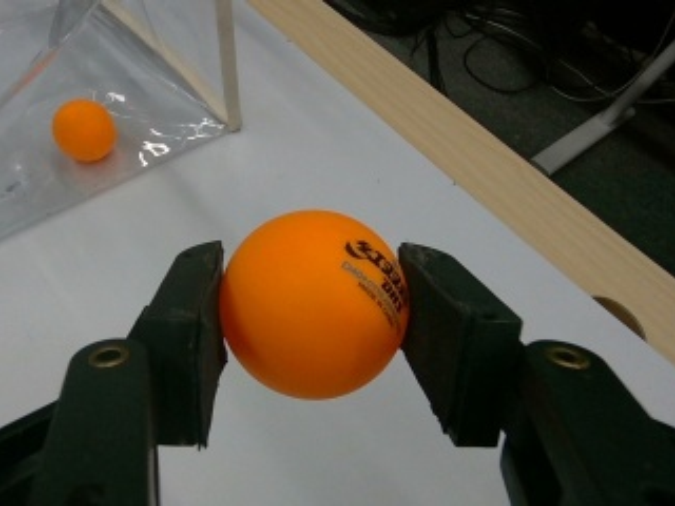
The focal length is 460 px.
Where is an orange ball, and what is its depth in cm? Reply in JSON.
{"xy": [83, 127], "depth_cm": 29.2}
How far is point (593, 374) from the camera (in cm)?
6.3
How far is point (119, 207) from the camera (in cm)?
30.1
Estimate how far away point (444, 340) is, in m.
0.077
